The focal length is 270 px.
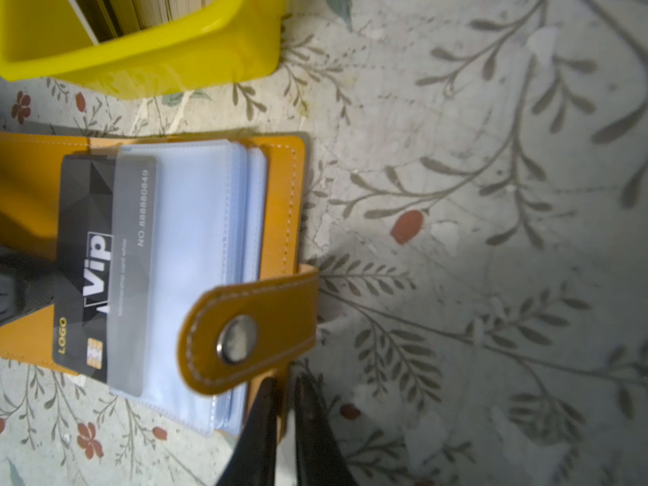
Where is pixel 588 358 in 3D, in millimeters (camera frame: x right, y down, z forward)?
(67, 28, 81)

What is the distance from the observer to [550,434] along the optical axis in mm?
83

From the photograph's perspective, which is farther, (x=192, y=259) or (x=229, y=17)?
(x=192, y=259)

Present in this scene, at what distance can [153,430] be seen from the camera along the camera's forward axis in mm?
114

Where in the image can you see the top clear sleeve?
(198,252)

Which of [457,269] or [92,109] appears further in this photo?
[92,109]

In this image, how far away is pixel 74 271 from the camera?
103mm

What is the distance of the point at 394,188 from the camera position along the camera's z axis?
0.09 metres

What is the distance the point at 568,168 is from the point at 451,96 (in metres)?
0.03

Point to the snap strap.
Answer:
(248, 333)

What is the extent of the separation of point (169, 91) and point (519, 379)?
0.15 m

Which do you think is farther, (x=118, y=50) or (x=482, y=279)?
(x=482, y=279)

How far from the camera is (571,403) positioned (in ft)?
0.27

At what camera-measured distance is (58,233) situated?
10.5cm

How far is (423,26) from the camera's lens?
85mm

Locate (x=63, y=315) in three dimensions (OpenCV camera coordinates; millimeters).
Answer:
(-115, 30, 106)

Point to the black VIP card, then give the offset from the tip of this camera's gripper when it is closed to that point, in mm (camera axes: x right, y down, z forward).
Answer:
[96,270], offset (-79, -38, 6)

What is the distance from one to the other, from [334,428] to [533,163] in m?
0.10

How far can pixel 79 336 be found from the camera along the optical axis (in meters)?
0.10

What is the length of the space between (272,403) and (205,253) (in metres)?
0.05
